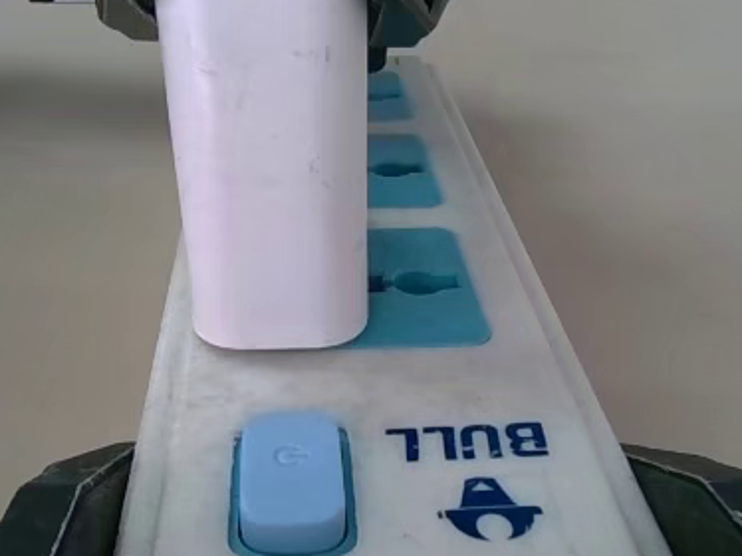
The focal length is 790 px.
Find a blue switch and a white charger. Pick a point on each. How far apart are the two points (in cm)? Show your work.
Blue switch: pixel (286, 483), depth ~ 7.9 cm
White charger: pixel (262, 139), depth ~ 8.7 cm
Difference in the image plane ~ 3.7 cm
Depth difference = 8.7 - 7.9 = 0.8 cm
Total distance = sqrt(difference in the image plane**2 + depth difference**2) = sqrt(3.7**2 + 0.8**2) = 3.8 cm
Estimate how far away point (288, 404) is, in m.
0.093
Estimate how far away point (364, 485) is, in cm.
8.3
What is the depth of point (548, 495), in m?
0.080
